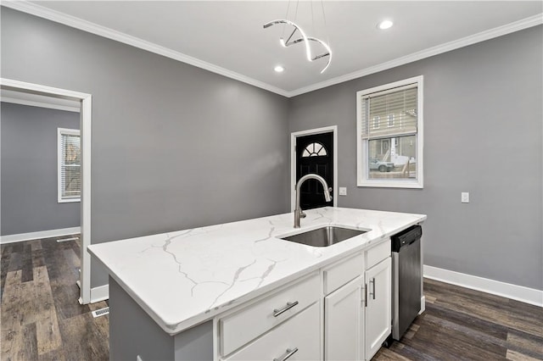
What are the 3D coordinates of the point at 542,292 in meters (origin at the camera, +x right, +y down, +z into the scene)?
(2.65, 1.10, 2.56)

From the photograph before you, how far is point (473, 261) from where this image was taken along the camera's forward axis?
9.75ft

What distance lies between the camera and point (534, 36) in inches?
103

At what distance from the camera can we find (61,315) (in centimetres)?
243

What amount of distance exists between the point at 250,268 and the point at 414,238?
1.63 m

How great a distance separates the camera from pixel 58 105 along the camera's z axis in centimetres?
539

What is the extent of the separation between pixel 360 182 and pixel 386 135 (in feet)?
2.53

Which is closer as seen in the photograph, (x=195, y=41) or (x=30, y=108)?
(x=195, y=41)

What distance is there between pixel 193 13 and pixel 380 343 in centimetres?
322

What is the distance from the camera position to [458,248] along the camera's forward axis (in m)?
3.07

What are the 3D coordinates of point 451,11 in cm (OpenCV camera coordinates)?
(171, -161, 249)

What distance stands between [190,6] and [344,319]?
2820mm

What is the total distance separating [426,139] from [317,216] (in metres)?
1.95

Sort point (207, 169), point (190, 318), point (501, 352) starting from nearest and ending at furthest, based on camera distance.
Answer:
point (190, 318)
point (501, 352)
point (207, 169)

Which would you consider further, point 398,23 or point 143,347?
point 398,23

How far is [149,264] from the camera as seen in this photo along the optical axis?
114 centimetres

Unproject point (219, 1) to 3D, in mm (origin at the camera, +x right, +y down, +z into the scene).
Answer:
(-469, -1611, 2352)

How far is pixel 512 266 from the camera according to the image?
2738 mm

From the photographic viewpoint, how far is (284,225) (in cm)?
198

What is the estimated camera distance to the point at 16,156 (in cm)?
503

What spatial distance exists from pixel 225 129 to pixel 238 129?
263 millimetres

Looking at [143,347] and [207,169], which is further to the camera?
[207,169]

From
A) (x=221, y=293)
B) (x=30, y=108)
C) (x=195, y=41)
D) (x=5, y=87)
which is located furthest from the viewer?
(x=30, y=108)
